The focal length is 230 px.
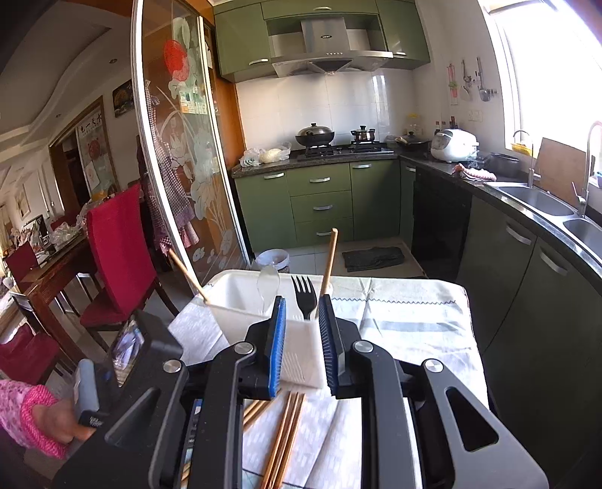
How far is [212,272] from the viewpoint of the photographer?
128.1 cm

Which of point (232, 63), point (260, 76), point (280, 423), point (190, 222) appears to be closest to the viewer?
point (280, 423)

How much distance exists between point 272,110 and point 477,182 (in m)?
1.83

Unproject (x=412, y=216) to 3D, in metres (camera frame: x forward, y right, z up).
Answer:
(1.535, 0.824, 0.233)

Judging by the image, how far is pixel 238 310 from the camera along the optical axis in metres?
0.23

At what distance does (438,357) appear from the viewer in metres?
0.28

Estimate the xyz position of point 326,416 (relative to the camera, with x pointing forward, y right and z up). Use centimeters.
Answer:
(24.7, 3.6, -22.3)

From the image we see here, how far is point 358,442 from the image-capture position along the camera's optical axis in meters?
0.20

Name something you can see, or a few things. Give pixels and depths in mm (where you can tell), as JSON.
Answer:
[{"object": "sink", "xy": [538, 196]}, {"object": "clear plastic spoon", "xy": [268, 282]}, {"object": "glass sliding door", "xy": [177, 151]}, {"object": "black fork", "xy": [304, 295], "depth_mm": 271}, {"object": "holder", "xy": [301, 357], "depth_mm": 247}]

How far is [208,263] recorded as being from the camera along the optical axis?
1241mm

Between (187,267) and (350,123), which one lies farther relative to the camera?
(350,123)

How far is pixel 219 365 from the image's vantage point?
68mm

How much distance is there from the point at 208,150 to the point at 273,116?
916mm

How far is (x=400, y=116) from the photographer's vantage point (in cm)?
184.6

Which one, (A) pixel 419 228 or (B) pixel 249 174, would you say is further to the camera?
(B) pixel 249 174

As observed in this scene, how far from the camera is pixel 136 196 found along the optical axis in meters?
0.99

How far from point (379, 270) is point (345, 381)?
1.70m

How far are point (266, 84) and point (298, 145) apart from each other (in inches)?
27.41
